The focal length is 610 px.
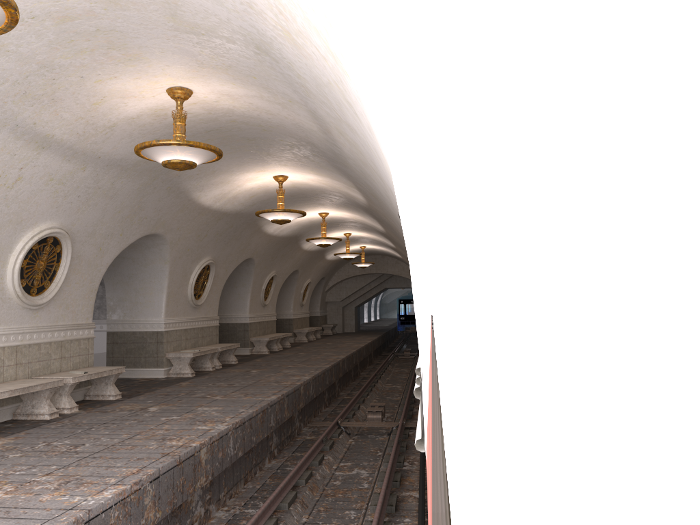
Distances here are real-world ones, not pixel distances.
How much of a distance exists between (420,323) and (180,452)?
438 cm

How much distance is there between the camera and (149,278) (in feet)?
41.9

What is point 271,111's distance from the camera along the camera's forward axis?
754 centimetres

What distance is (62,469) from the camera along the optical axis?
5.49m

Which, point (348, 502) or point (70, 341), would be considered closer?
point (348, 502)

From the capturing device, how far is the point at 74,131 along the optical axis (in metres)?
7.40

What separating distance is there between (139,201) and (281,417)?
4.28 metres

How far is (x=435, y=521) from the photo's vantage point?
3180mm

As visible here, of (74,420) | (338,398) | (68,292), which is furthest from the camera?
(338,398)

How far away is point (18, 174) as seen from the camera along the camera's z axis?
7.31 meters

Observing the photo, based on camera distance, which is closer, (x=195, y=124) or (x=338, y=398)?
(x=195, y=124)

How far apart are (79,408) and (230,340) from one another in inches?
389

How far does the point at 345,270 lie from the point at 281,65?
26.0 m

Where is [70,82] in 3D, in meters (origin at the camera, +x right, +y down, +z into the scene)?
(-2.98, -1.92, 6.45)

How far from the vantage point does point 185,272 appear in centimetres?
1351

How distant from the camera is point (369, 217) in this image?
15544 mm

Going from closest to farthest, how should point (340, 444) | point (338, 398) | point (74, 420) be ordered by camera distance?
point (74, 420) < point (340, 444) < point (338, 398)

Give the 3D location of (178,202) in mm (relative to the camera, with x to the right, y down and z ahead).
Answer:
(-3164, -1113, 11155)

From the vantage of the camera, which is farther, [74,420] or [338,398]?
[338,398]

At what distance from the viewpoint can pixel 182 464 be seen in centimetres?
598

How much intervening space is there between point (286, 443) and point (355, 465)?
156 cm

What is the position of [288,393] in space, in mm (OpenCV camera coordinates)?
(-1054, 2255, 10441)

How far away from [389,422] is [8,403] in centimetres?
780
